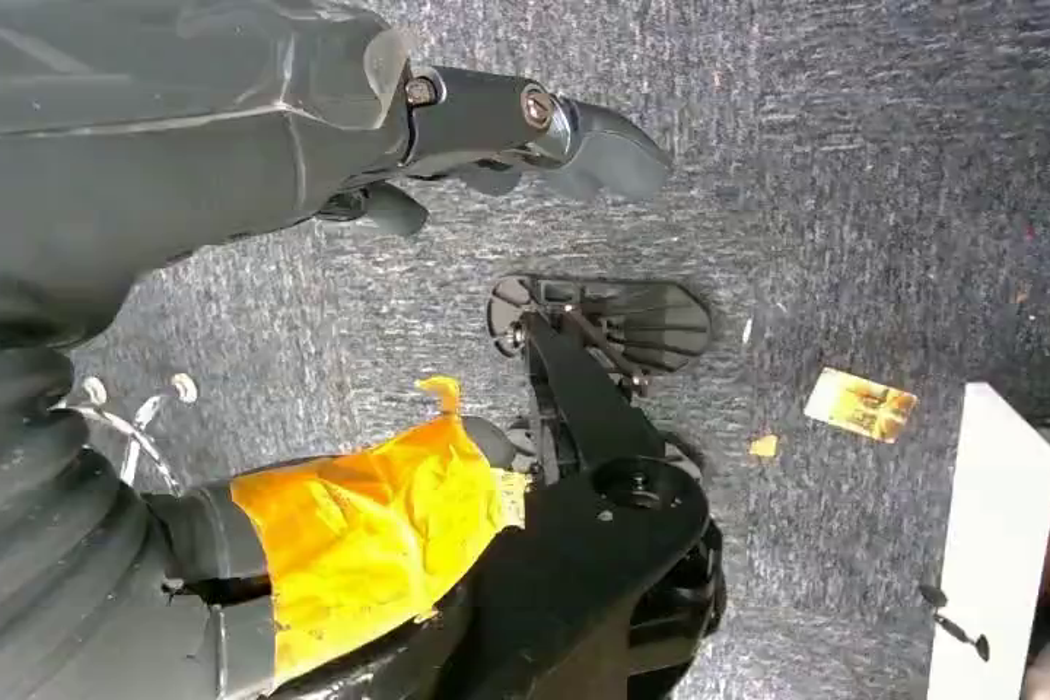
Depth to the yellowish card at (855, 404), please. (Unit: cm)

60.6 cm

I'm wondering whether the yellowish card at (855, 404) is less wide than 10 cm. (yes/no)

Yes

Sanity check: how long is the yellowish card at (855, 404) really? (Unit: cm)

8.7 cm

